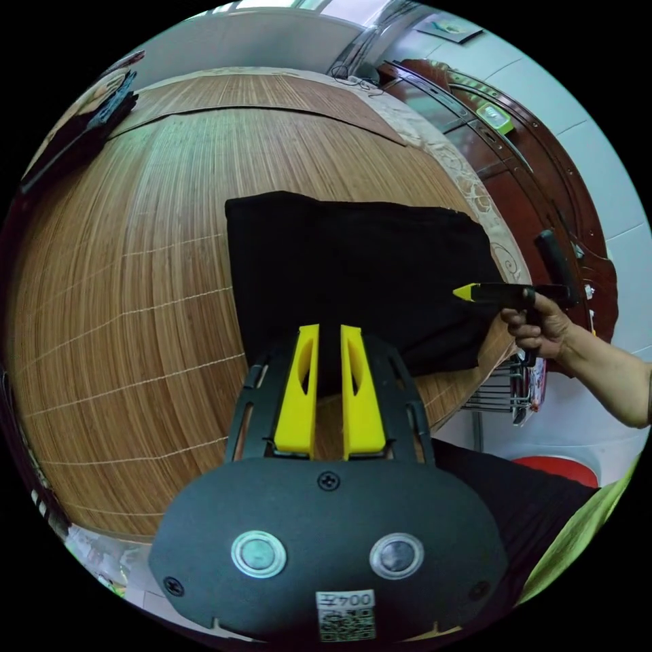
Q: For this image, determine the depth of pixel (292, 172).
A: In this image, the depth of pixel (292, 172) is roughly 24 centimetres.
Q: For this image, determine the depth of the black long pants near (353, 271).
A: In this image, the depth of the black long pants near (353, 271) is roughly 23 centimetres.
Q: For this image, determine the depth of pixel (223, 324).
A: In this image, the depth of pixel (223, 324) is roughly 17 centimetres.
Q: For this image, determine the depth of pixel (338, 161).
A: In this image, the depth of pixel (338, 161) is roughly 29 centimetres.
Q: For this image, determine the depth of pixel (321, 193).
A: In this image, the depth of pixel (321, 193) is roughly 26 centimetres.
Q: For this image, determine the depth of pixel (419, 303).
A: In this image, the depth of pixel (419, 303) is roughly 26 centimetres.
